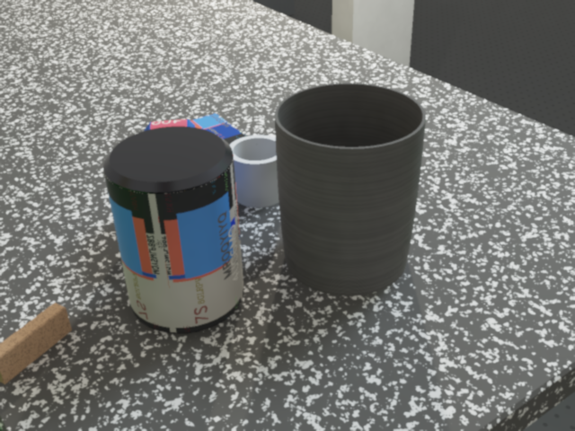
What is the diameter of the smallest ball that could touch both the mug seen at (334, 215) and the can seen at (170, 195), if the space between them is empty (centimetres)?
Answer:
3.1 centimetres.
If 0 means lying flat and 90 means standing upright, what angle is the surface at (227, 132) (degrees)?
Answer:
0 degrees.
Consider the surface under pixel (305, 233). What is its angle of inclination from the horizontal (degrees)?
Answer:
88 degrees.
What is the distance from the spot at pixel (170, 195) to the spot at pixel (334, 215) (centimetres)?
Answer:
10.3 centimetres.
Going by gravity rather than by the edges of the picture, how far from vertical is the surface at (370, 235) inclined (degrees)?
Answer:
2 degrees.
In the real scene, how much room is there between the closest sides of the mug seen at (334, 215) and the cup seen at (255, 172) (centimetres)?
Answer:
3.8 centimetres.
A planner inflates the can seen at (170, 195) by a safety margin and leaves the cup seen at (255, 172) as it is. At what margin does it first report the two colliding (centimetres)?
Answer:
7.5 centimetres.
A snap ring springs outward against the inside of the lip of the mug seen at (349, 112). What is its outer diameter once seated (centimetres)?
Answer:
8.9 centimetres.
